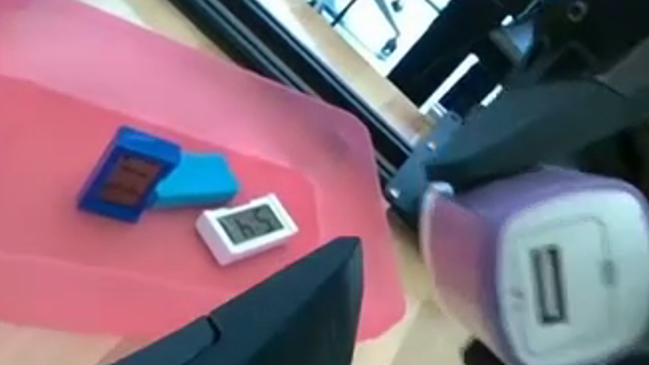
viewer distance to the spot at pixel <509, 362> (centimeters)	9.4
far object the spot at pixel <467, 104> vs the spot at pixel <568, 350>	spot at pixel <467, 104>
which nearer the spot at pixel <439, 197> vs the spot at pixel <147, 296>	spot at pixel <439, 197>
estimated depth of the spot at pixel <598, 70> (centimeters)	11.8
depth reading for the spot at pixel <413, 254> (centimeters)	55.2
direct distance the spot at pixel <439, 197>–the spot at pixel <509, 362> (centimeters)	3.1
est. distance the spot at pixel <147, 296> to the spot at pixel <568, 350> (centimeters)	27.7
